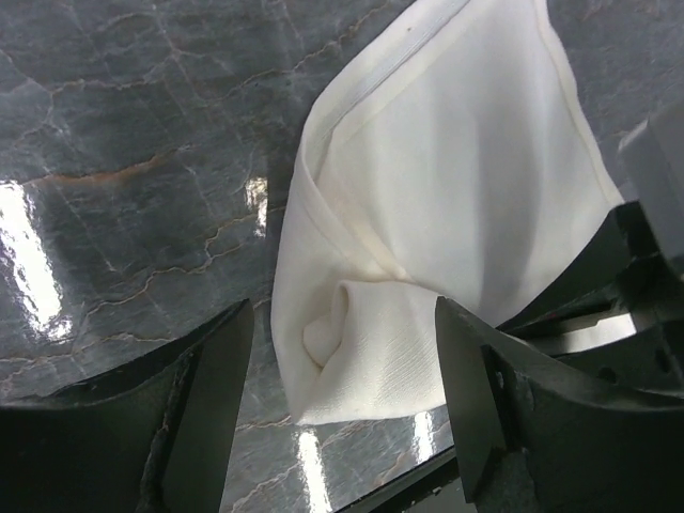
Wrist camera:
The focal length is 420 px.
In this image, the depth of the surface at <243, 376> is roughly 13.5 cm.
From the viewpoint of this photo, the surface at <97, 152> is 13.8 cm away.
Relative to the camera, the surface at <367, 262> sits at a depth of 19.2 cm.
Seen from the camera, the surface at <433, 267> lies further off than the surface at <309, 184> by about 4.5 cm.
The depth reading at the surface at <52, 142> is 13.1 cm.
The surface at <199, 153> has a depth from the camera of 15.3 cm.
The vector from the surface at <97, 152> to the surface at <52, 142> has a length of 1.2 cm.
